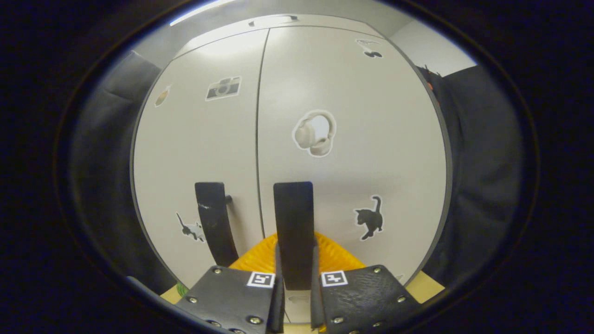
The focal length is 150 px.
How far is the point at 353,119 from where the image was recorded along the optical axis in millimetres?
148

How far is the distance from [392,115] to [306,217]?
167mm

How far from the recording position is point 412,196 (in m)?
0.146

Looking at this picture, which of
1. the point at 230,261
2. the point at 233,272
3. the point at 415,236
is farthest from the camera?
the point at 415,236

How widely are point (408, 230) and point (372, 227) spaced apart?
0.066 meters

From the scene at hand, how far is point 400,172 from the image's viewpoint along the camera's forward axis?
146 mm

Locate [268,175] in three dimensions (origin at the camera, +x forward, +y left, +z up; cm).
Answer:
(15.0, 3.0, -0.6)

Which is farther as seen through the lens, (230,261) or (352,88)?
(352,88)

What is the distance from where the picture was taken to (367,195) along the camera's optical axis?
0.488 ft

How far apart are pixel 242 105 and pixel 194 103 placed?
0.286ft

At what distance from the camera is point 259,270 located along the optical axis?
0.241 feet

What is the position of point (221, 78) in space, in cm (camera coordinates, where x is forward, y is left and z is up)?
(15.5, 11.2, 15.3)

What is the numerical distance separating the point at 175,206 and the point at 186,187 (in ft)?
0.153

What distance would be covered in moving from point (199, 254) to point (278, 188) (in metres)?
0.195

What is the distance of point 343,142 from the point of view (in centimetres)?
14.9

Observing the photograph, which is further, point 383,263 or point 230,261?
point 383,263

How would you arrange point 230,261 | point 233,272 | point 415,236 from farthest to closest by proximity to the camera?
1. point 415,236
2. point 230,261
3. point 233,272

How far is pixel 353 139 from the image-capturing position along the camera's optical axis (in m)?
0.148

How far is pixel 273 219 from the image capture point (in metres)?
0.149

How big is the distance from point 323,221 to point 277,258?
0.073m

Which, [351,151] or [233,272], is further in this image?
[351,151]

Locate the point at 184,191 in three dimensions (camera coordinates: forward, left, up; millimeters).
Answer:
(154, 151, -32)

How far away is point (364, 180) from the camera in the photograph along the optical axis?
14.9cm
